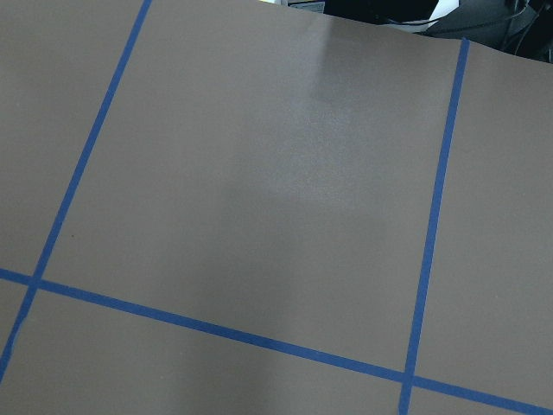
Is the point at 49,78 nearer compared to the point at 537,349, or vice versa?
the point at 537,349

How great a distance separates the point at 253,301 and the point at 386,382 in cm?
15.8

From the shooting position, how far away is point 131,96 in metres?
0.477

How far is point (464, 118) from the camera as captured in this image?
475 mm

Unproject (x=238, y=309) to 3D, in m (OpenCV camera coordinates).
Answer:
(-0.040, 0.110, 0.421)

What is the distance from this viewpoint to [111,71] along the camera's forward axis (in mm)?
485

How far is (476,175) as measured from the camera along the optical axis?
0.459 meters

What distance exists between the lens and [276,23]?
1.652 feet

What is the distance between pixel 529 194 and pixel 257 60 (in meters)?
0.356

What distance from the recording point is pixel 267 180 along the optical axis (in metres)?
0.455

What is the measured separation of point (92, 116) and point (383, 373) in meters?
0.432

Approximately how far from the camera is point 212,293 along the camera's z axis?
1.391 ft

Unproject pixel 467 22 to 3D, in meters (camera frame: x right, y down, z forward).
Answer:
(0.265, -0.255, 0.551)

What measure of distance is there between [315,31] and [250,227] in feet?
0.863

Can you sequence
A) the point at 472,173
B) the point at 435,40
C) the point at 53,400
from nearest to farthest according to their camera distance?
the point at 53,400 → the point at 472,173 → the point at 435,40

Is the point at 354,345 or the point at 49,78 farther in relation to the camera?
the point at 49,78

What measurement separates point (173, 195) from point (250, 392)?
0.733 ft

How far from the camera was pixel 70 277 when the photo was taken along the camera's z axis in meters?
0.426

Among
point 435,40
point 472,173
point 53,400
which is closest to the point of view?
point 53,400

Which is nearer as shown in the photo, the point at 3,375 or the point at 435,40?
the point at 3,375

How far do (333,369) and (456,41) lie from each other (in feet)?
1.380

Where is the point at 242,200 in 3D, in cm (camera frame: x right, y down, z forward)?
(-3.9, -0.7, 44.9)

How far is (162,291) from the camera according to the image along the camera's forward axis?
42.4 cm
